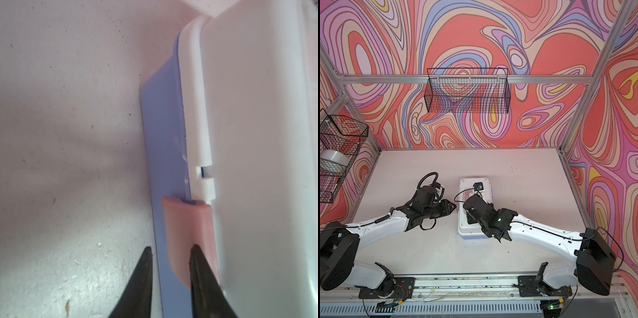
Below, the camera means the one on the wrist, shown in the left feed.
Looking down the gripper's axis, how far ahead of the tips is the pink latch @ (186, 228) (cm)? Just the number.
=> 1.0
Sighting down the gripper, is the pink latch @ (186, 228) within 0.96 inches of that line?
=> Yes
